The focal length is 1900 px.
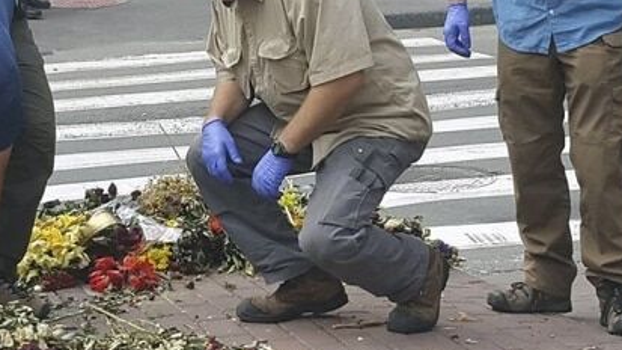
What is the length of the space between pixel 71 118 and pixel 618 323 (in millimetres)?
5539

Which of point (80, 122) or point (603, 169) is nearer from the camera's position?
point (603, 169)

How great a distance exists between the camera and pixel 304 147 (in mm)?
5841

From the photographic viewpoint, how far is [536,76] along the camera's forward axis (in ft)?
20.5

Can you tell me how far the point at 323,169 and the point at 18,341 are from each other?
3.65ft

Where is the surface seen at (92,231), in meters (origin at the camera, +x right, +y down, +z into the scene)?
(-0.79, 0.20, 6.85)

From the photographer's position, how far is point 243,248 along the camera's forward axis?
6.24 metres

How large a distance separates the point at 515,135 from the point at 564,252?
1.40 ft

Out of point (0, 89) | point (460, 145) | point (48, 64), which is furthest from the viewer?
point (48, 64)

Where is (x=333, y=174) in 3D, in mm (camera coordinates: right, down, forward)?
(70, -3, 5867)

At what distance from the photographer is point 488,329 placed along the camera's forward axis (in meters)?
6.21

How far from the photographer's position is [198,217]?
7.10 meters

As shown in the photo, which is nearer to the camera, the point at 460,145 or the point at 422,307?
the point at 422,307

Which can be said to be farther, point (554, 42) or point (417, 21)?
point (417, 21)

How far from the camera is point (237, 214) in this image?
6220 mm

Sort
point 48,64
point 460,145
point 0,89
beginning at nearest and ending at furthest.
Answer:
point 0,89 → point 460,145 → point 48,64

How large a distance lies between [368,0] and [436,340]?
43.1 inches

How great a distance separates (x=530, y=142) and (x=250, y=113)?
0.94 metres

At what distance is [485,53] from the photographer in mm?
13379

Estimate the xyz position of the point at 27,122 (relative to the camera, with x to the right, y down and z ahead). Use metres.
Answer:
(-0.92, -0.17, 6.11)

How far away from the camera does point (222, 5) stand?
19.7 feet

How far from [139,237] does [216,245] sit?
0.93ft

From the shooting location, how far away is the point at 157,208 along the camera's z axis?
7254 mm
